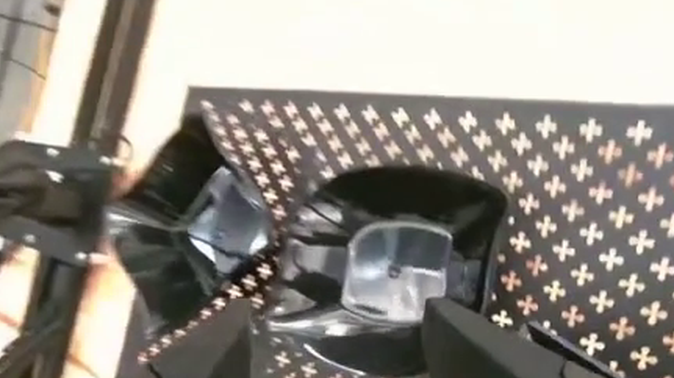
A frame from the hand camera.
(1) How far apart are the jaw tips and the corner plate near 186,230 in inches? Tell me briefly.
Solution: Estimated at 7.9 inches.
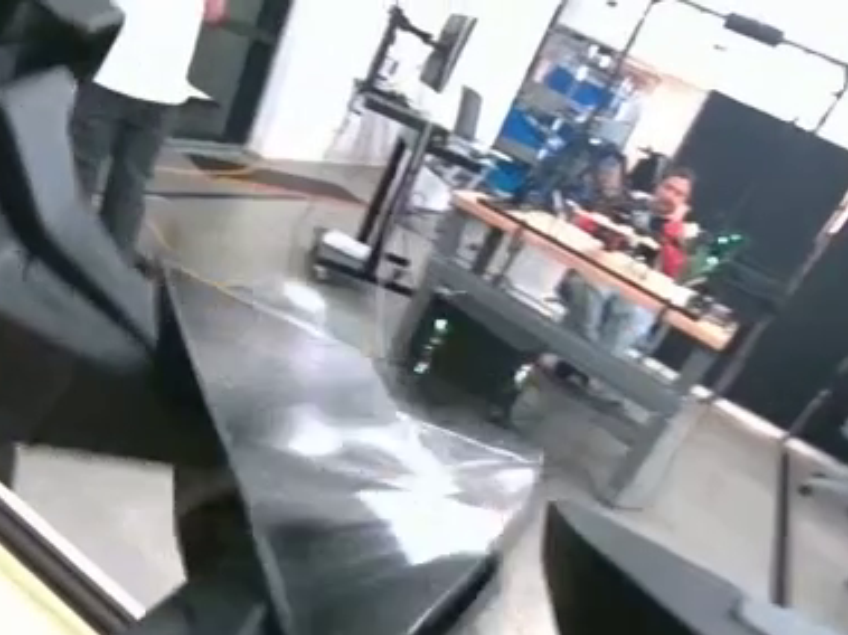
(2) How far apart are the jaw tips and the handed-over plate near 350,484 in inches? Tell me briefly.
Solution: Estimated at 0.6 inches.
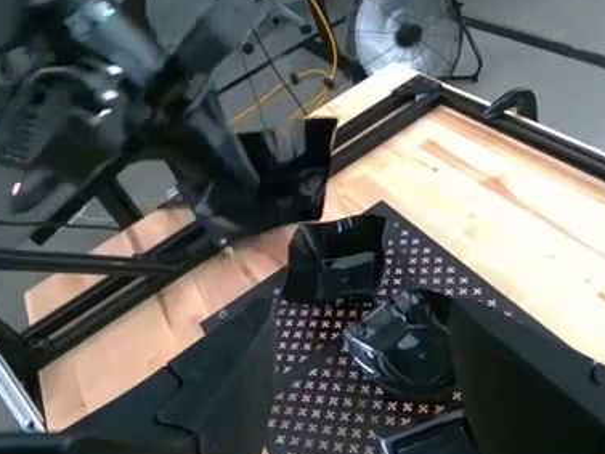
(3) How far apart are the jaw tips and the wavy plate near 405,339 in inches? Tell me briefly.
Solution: Estimated at 11.0 inches.
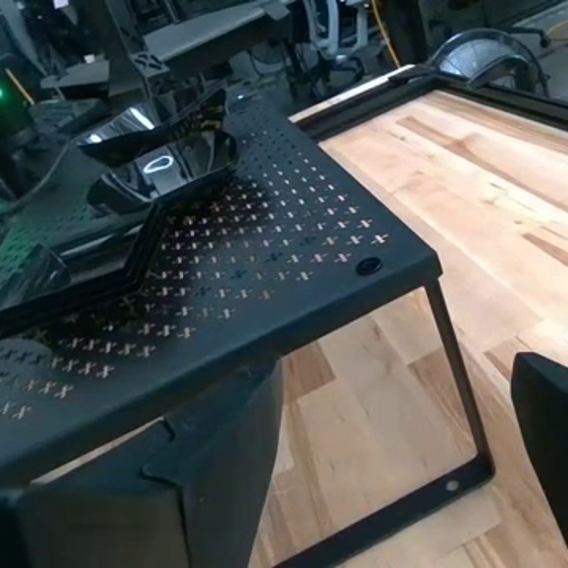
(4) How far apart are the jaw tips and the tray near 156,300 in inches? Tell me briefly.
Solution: Estimated at 5.4 inches.
